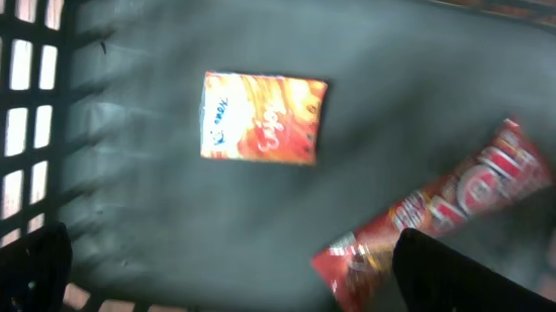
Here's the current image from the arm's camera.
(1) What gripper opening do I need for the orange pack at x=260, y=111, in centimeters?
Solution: 7.1 centimeters
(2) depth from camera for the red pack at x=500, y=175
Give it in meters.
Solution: 0.220 meters
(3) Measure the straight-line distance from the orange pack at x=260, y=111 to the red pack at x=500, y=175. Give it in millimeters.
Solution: 172 millimeters
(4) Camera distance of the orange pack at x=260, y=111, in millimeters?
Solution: 197 millimeters
